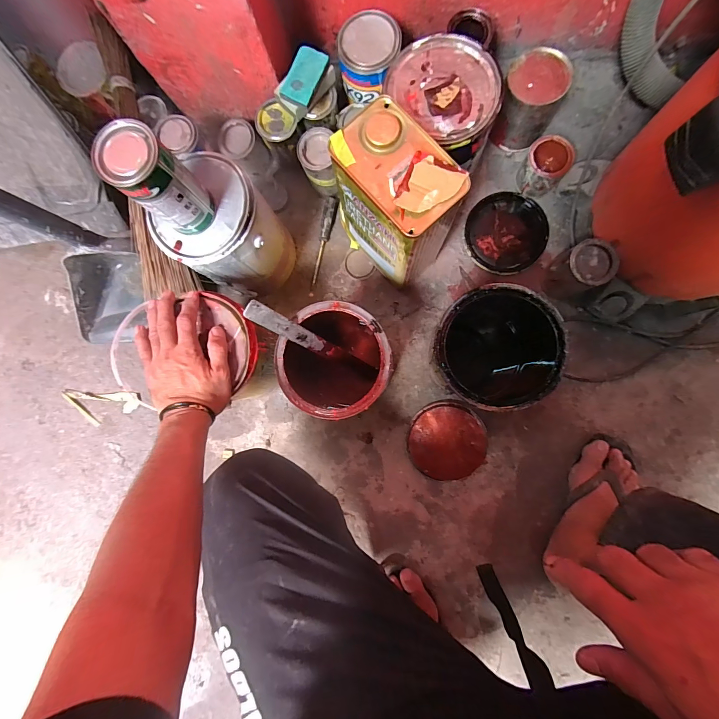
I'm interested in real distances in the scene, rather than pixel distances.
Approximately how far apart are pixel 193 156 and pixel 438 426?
0.577m

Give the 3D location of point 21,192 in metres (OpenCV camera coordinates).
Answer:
(-0.581, -0.287, 0.581)

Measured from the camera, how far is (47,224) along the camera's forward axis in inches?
18.44

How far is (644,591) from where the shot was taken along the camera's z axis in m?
0.219

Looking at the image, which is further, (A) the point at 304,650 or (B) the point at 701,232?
(B) the point at 701,232

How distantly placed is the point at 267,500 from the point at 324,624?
137mm

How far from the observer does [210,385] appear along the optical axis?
436 millimetres

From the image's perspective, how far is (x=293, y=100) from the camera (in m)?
0.528

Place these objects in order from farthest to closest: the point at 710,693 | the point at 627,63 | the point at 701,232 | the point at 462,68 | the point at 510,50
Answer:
the point at 510,50 > the point at 627,63 > the point at 462,68 > the point at 701,232 > the point at 710,693

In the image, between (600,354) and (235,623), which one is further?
(600,354)

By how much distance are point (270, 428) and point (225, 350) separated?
260 mm

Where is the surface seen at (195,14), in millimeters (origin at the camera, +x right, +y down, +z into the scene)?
(-213, -449, 441)

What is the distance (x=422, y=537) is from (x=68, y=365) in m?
0.792

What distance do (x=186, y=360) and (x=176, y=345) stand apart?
0.025m

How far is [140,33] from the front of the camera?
0.466 metres

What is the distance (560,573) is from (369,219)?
442 mm

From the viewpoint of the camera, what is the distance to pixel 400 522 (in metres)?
0.635

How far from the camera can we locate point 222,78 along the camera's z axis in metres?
0.543

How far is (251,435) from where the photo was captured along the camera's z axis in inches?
26.51

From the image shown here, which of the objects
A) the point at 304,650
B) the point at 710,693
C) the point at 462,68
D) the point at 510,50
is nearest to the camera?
the point at 710,693

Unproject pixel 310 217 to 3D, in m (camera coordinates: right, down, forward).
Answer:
(-0.097, -0.281, 0.669)

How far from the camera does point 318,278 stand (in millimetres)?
672

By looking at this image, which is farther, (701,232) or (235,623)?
(701,232)
